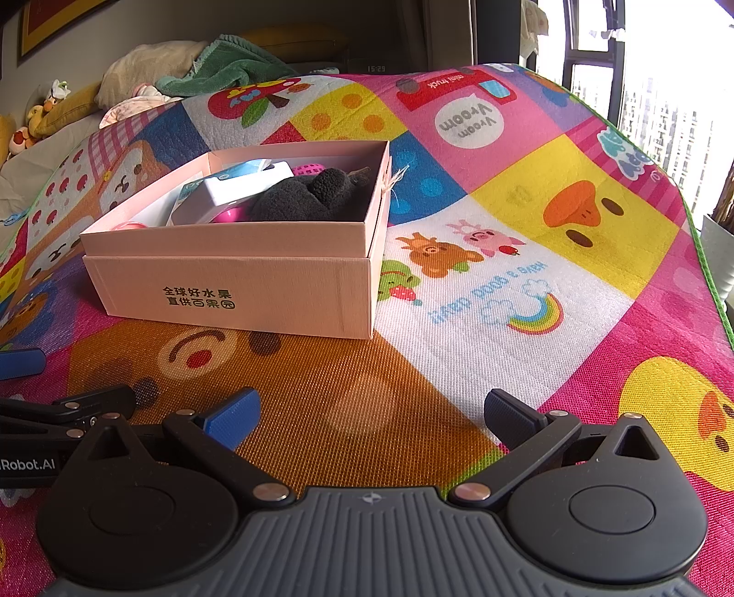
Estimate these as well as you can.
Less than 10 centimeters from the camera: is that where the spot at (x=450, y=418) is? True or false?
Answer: False.
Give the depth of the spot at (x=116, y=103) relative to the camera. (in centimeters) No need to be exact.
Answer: Roughly 69 centimeters from the viewpoint.
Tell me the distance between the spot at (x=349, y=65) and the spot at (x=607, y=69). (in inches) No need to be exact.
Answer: I'd say 91 inches.
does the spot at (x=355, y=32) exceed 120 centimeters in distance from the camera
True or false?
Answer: False.
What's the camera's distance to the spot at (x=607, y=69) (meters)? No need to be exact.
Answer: I'd say 1.61 meters.
